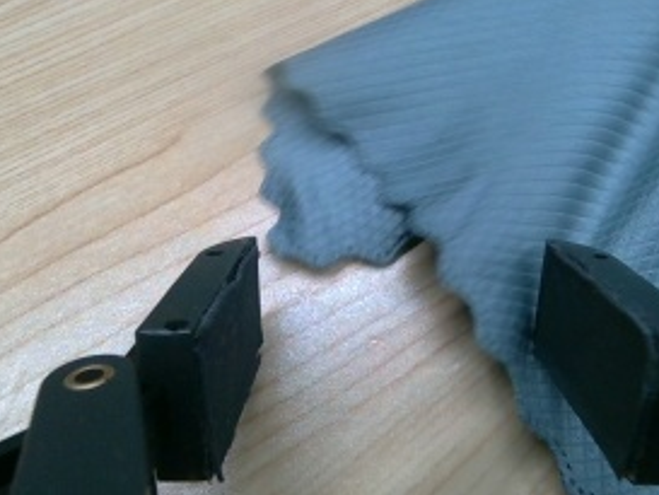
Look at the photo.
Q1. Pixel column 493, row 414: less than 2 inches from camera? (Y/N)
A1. N.

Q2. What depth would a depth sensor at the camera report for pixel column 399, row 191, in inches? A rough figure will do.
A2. Depth: 4 inches.

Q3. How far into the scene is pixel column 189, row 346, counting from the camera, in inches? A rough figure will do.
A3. Roughly 3 inches.

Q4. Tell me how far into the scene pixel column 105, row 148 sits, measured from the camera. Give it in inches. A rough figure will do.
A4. I'd estimate 5 inches.

